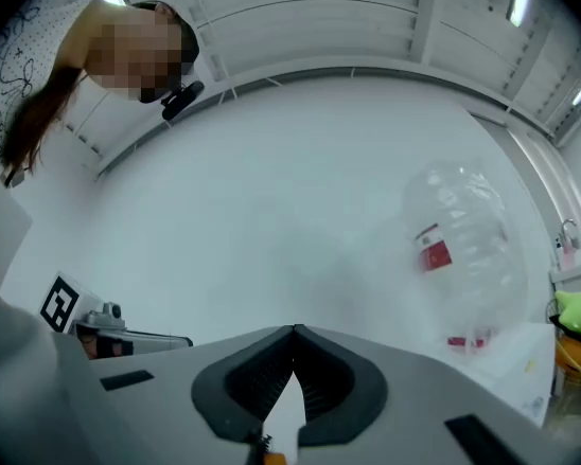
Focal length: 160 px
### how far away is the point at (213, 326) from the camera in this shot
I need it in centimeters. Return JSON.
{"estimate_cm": 48.3}

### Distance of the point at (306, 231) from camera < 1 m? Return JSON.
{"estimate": true}

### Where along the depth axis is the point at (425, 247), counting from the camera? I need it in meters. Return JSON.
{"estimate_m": 0.342}

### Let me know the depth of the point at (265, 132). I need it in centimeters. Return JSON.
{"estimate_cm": 86.7}

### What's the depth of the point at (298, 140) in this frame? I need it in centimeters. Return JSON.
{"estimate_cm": 78.6}

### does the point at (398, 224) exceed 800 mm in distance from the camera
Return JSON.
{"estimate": false}

